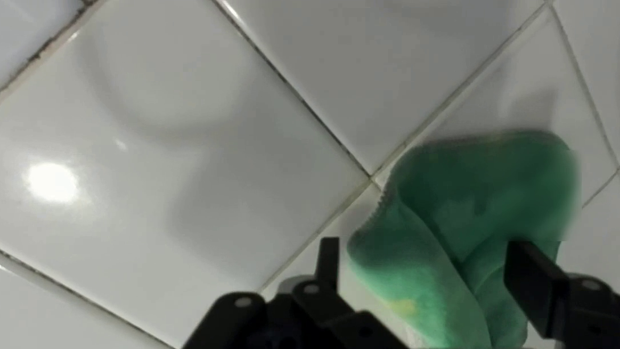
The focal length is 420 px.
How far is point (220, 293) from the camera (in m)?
0.177
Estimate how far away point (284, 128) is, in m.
0.162
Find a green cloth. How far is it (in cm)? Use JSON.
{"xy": [480, 191], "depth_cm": 17.6}
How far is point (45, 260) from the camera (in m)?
0.148
